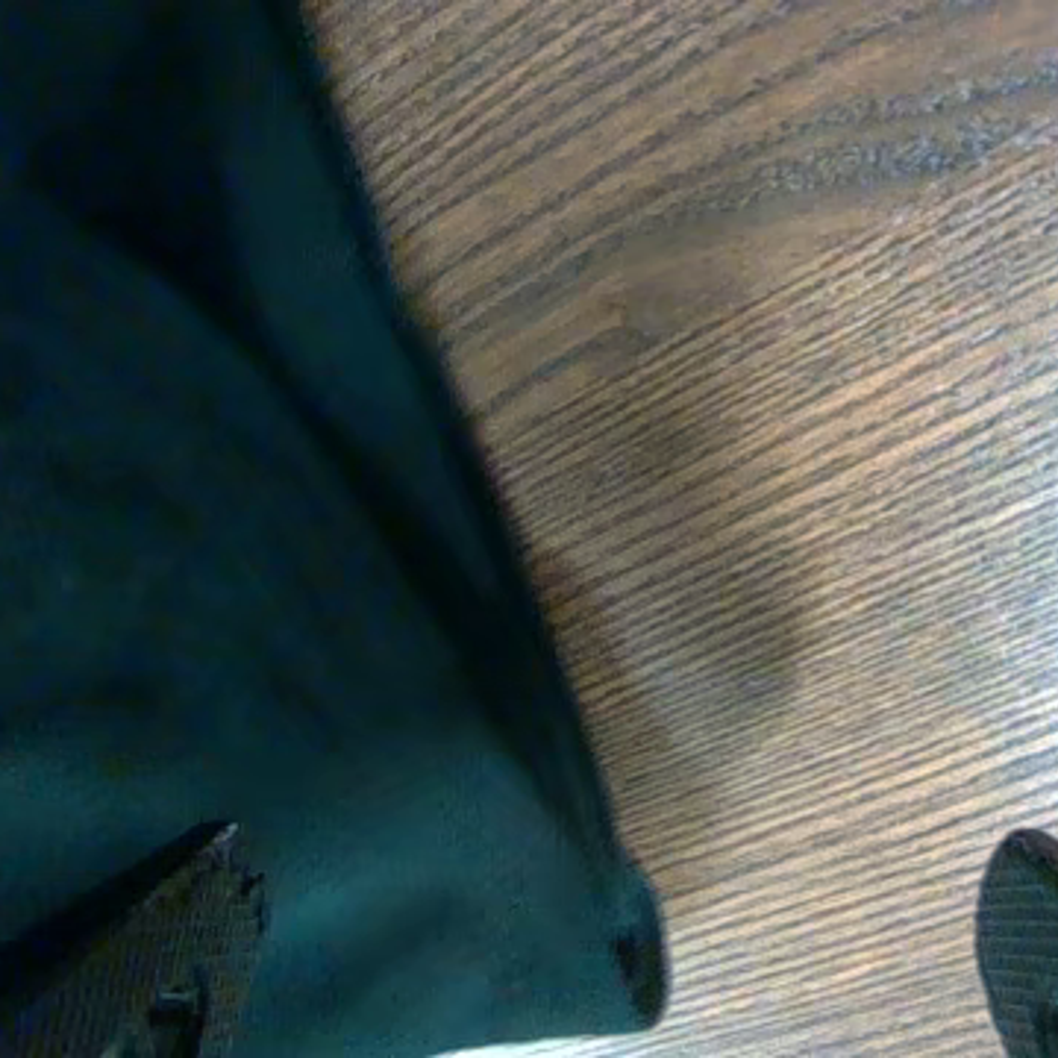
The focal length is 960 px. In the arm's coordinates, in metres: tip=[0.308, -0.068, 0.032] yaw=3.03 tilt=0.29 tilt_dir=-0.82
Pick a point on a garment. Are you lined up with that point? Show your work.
Garment: pixel (107, 586)
Where the gripper would land: (683, 702)
Offset right in the picture ≈ -0.092 m
Offset up in the picture ≈ 0.011 m
Picture right, in the arm's axes = (cos(yaw), sin(yaw)) = (cos(3.03), sin(3.03)) = (-0.994, 0.111)
Picture up, in the arm's axes = (-sin(yaw), cos(yaw)) = (-0.111, -0.994)
Move = offset right * picture right + offset up * picture up = -0.092 * (-0.994, 0.111) + 0.011 * (-0.111, -0.994) = (0.090, -0.021) m
Target = tip + move = (0.308, -0.068) + (0.090, -0.021) = (0.398, -0.089) m
Length of the move = sqrt(0.090^2 + (-0.021)^2) = 0.092 m
Lined up (within 0.02 m)? 0.092 >= 0.02, so no
